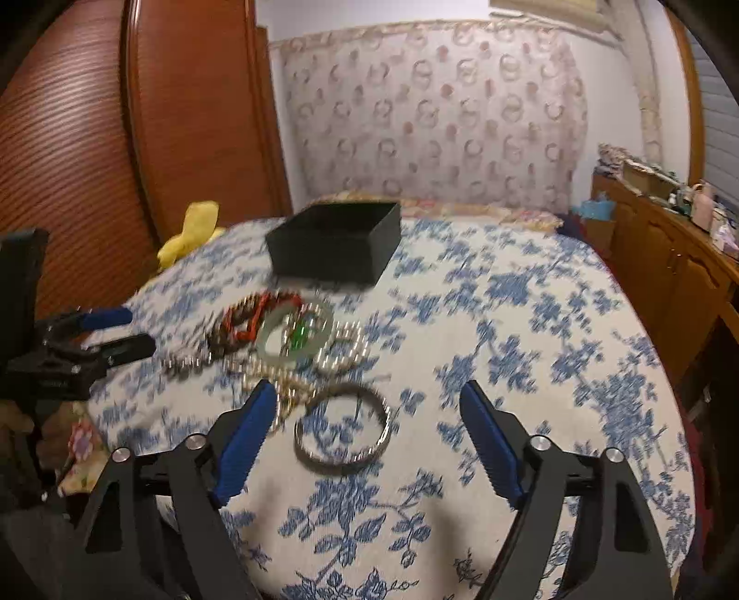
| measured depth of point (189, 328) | 27 centimeters. |
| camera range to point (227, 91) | 86 centimeters. |
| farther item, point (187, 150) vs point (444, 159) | Point (444, 159). |
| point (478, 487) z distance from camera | 12 centimeters. |
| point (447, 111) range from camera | 161 centimeters. |
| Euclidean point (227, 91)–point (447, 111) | 148 centimeters. |
